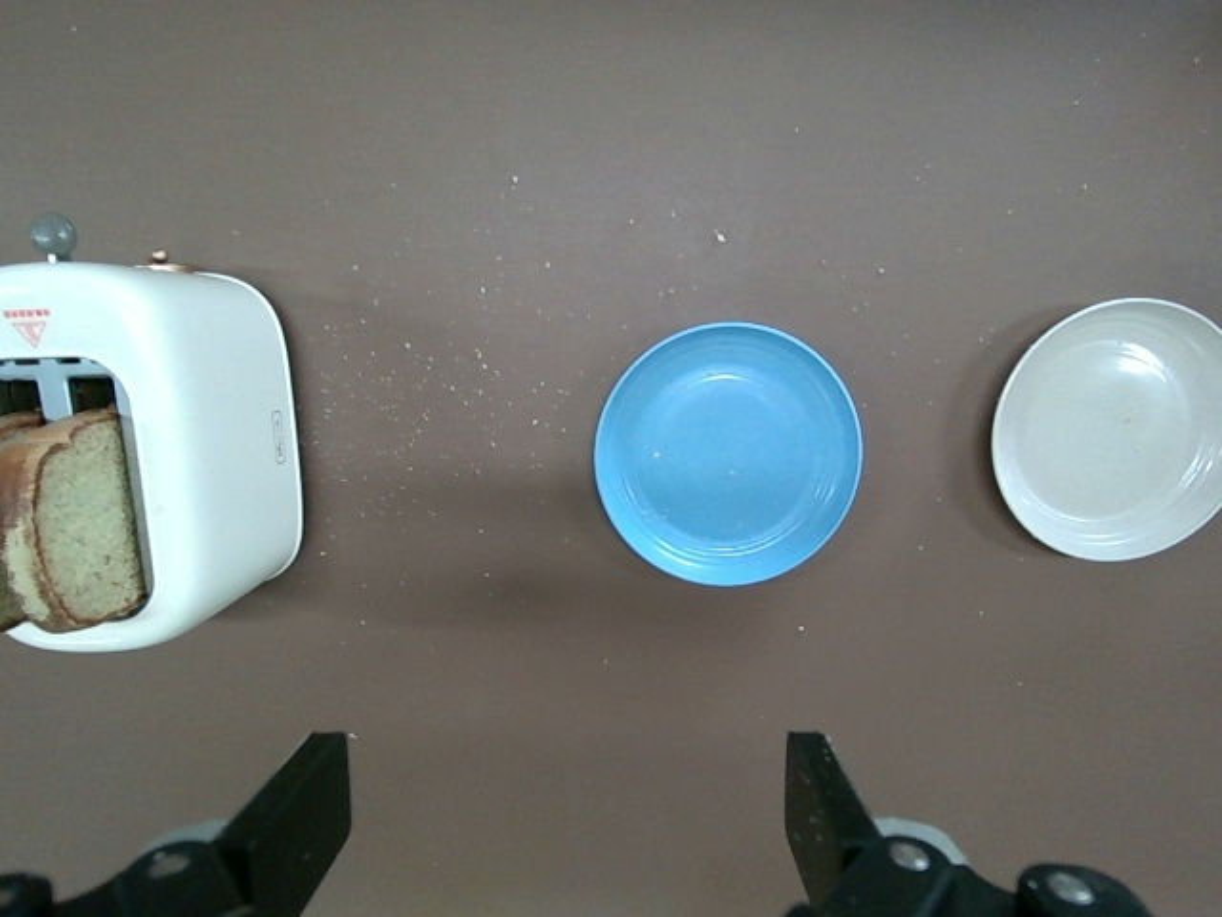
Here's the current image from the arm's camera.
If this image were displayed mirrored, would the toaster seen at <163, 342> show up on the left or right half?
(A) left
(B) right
B
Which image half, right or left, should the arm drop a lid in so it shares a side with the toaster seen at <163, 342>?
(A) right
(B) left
B
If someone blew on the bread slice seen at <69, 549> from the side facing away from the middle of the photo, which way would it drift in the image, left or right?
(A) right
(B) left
A
